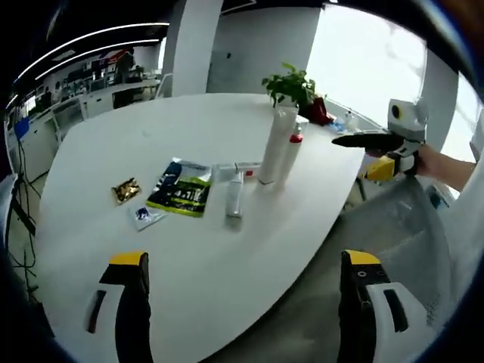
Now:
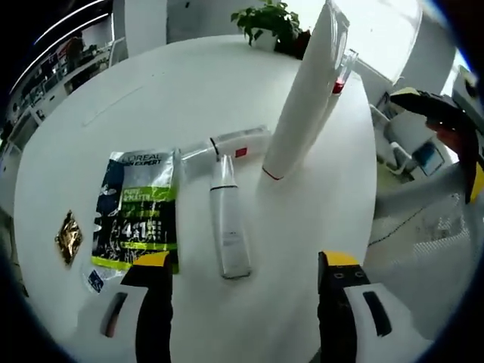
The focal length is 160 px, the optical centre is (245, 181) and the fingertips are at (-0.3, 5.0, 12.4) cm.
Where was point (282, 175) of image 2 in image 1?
[267, 182]
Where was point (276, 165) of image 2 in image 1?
[263, 175]
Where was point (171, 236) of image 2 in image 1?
[203, 200]
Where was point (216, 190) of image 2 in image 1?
[232, 182]
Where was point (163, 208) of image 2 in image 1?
[203, 188]
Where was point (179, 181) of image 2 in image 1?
[213, 180]
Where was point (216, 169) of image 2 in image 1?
[234, 177]
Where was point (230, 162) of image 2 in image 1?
[242, 175]
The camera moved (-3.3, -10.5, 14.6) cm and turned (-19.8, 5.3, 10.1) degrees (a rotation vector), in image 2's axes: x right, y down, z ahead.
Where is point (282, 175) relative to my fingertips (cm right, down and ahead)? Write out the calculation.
In image 1: (267, 182)
Lens distortion: small
With the camera's turn undone = (267, 182) rotated by (19.8, -5.3, -10.1) degrees = (248, 122)
Parallax in y = 122 − 175 = -53 px
Pixels from centre = 122 − 181 = -59 px
Depth = (focal length × move down − pixels from centre × move ahead) ÷ parallax = (160 × (-10.5) − (-59) × 14.6) ÷ (-53) = (-1680 − (-861.4)) ÷ (-53) = -818.6 ÷ (-53) = 15.4 cm
Right of the camera = (x − centre x) × depth ÷ focal length = (282 − 245) × 15.4 ÷ 160 = 3.6 cm
Down from the camera = (y − centre y) × depth ÷ focal length = (175 − 181) × 15.4 ÷ 160 = -0.6 cm
Offset = (right, down, depth) − fingertips = (3.6, -0.6, 15.4) − (-0.3, 5.0, 12.4) = (3.9, -5.6, 3.0) cm
Is that point where the fingertips would close? no
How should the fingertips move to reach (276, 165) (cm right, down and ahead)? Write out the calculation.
In image 1: (263, 175)
Lens distortion: small
With the camera's turn undone = (263, 175) rotated by (19.8, -5.3, -10.1) degrees = (242, 115)
Parallax in y = 115 − 165 = -50 px
Pixels from centre = 115 − 181 = -66 px
Depth = (focal length × move down − pixels from centre × move ahead) ÷ parallax = (160 × (-10.5) − (-66) × 14.6) ÷ (-50) = (-1680 − (-963.6)) ÷ (-50) = -716.4 ÷ (-50) = 14.3 cm
Right of the camera = (x − centre x) × depth ÷ focal length = (276 − 245) × 14.3 ÷ 160 = 2.8 cm
Down from the camera = (y − centre y) × depth ÷ focal length = (165 − 181) × 14.3 ÷ 160 = -1.4 cm
Offset = (right, down, depth) − fingertips = (2.8, -1.4, 14.3) − (-0.3, 5.0, 12.4) = (3.1, -6.4, 1.9) cm
Is that point where the fingertips would close? no
